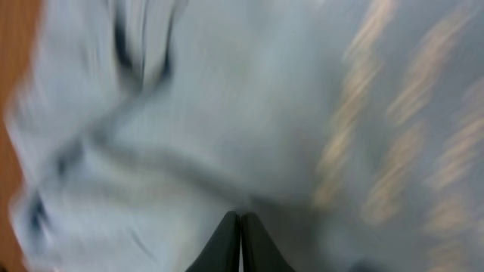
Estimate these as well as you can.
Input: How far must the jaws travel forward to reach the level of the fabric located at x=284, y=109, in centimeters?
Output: 3.2 cm
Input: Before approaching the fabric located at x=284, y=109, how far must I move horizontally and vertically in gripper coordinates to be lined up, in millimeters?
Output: 20 mm to the right; 36 mm up
